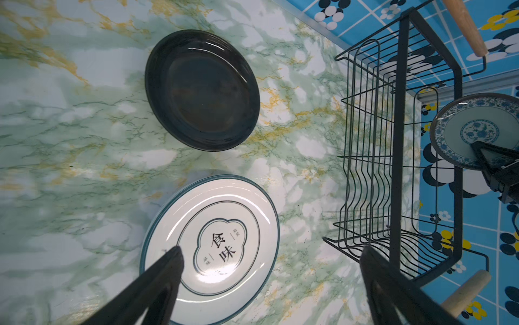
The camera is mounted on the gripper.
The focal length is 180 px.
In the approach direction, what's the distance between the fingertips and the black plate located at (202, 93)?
~20.6 cm
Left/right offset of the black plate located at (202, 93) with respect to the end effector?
left by 9.3 cm
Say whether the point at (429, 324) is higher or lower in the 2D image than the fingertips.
lower
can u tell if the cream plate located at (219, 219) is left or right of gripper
left
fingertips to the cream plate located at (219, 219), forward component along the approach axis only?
~12.4 cm
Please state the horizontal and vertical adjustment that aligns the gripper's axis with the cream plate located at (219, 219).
left by 6.8 cm and down by 10.3 cm
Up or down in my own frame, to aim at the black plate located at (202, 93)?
up
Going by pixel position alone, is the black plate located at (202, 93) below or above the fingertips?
above
